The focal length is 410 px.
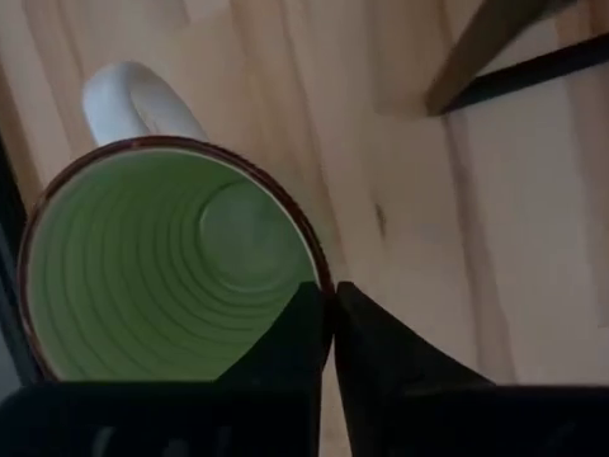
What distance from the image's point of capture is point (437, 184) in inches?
7.60

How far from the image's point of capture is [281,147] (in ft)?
0.660

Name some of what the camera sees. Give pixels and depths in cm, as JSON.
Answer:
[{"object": "green mug", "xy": [171, 259], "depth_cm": 14.7}]

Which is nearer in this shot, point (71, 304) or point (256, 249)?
point (71, 304)

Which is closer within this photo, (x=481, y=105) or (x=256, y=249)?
(x=256, y=249)

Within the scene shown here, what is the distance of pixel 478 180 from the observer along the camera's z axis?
0.190m

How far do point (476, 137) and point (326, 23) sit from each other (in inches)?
3.37

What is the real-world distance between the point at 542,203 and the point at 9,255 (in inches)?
11.03

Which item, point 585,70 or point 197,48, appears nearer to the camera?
point 585,70

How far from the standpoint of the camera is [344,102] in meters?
0.193

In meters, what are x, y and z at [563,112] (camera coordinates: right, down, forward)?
(0.112, -0.050, 0.179)

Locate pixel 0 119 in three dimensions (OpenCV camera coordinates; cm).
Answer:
(-17.0, -6.1, 22.5)

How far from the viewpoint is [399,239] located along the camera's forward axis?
0.657 ft

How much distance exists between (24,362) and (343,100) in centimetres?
23.7

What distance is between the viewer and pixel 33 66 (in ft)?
0.709

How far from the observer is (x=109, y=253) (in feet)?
0.421

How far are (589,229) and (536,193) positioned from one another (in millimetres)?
28

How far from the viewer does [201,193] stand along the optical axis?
0.483 ft
